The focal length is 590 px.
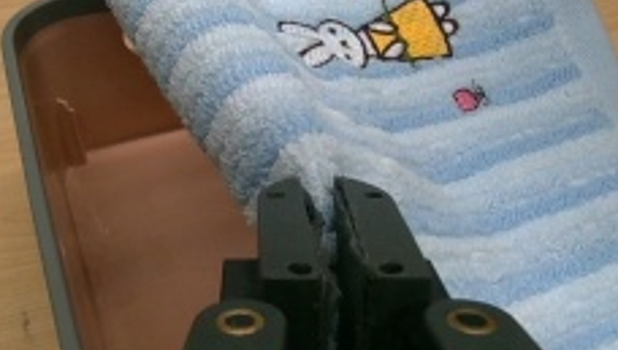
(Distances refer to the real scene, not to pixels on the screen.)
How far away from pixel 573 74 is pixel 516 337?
14.8 centimetres

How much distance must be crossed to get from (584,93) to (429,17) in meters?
0.05

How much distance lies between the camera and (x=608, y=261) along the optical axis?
7.03 inches

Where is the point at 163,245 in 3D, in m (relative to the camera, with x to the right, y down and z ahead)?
(-0.069, 0.034, 0.275)

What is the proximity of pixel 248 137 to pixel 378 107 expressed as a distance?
6.7 centimetres

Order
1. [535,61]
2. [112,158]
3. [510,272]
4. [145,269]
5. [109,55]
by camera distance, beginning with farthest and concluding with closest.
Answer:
[112,158] > [109,55] > [145,269] > [535,61] > [510,272]

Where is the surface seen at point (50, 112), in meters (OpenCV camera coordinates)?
(-0.124, -0.030, 0.273)

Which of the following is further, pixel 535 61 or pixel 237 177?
pixel 535 61

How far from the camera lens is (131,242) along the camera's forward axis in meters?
0.27

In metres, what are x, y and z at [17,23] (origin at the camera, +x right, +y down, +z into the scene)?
(-0.124, -0.064, 0.241)

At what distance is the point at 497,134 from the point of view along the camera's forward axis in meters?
0.19

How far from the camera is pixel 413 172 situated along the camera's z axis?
0.18m

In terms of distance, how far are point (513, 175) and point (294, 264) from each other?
0.12 meters

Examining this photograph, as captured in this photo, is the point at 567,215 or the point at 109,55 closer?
the point at 567,215

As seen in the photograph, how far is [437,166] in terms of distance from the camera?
0.593ft

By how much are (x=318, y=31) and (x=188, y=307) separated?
135mm

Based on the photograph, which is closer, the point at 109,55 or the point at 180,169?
the point at 109,55

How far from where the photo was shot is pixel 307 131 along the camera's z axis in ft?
0.42

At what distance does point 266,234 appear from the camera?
89 millimetres

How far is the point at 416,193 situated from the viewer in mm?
173

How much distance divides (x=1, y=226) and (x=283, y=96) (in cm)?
20.8

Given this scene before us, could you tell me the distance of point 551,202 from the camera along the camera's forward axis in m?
0.18

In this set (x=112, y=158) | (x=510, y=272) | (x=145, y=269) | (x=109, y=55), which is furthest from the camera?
(x=112, y=158)
